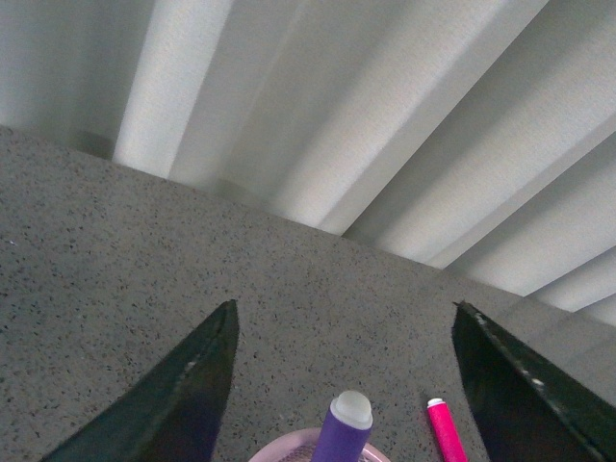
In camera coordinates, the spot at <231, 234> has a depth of 33.2 centimeters.
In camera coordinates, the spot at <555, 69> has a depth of 31.9 centimeters.
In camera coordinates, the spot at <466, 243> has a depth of 45.1 centimeters.
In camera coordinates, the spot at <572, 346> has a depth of 54.9 centimeters.
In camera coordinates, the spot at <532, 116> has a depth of 34.0 centimeters.
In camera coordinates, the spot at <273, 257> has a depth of 34.0 centimeters.
